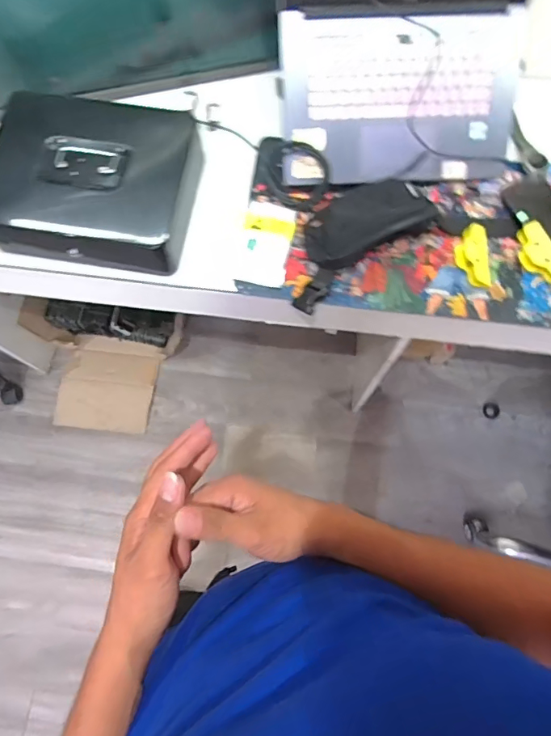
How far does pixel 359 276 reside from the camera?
716mm

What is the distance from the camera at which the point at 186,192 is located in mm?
713

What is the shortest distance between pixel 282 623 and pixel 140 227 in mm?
563

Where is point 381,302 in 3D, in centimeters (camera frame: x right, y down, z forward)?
(16.0, -9.8, 70.1)

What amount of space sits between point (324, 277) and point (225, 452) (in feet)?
2.75

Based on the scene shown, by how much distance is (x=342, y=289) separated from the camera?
0.71 metres

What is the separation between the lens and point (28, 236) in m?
0.67

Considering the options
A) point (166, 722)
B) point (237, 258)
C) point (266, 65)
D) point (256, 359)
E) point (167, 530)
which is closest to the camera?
point (166, 722)

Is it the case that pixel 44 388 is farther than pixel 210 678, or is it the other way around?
pixel 44 388

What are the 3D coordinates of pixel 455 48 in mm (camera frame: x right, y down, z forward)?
(254, -452, 659)

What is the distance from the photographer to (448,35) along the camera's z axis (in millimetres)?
647

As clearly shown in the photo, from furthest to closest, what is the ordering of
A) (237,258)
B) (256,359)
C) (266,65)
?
(256,359) > (266,65) > (237,258)

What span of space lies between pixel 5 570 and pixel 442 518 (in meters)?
1.20

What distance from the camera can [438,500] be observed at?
1.34 metres

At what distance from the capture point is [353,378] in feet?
4.77

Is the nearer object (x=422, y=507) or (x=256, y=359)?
(x=422, y=507)

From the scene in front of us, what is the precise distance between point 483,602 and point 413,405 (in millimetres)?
1126

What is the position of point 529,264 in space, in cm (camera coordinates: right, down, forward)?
(38.7, -15.8, 71.0)

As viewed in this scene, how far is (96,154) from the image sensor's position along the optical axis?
67.6 centimetres

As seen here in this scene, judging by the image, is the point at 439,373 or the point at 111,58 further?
the point at 439,373

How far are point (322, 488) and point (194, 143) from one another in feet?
3.27

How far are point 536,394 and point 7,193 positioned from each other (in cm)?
146.0

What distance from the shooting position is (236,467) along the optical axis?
1.42 metres
